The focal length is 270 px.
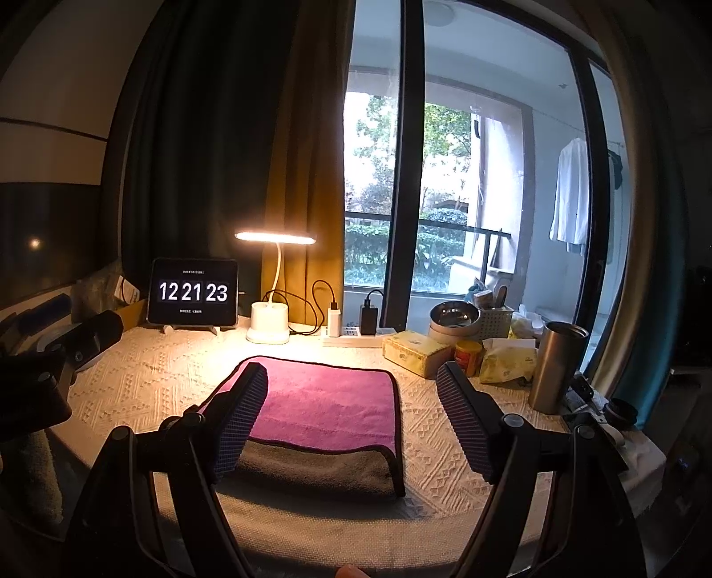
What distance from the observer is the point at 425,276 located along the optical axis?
2525 millimetres

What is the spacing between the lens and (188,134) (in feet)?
1.894

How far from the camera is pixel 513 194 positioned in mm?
2043

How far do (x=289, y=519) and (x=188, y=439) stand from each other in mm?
228

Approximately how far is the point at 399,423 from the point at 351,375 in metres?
0.157

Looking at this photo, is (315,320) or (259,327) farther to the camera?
(315,320)

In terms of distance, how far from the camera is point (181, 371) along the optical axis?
430mm

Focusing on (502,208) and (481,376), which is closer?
(481,376)

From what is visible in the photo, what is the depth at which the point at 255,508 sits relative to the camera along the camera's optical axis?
0.662 feet

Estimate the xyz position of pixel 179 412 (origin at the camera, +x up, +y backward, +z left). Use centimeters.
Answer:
(-18.4, -32.2, 25.9)

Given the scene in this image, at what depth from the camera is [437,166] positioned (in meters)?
2.121

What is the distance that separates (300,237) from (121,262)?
1.645 ft

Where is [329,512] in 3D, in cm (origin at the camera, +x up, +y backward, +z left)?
(-22.8, -21.3, 2.4)

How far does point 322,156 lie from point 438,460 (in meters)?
0.643

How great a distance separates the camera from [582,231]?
1299 millimetres

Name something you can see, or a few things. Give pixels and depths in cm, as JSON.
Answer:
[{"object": "towel", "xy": [325, 414], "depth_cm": 38.1}]

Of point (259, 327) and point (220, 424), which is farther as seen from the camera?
point (259, 327)

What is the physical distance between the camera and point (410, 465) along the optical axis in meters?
0.287
